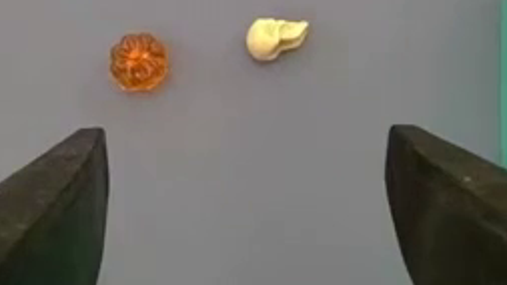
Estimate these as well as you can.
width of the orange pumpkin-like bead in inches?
0.9 in

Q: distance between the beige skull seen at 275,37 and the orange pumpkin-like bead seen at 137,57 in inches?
2.1 in

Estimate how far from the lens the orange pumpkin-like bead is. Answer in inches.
10.2 in

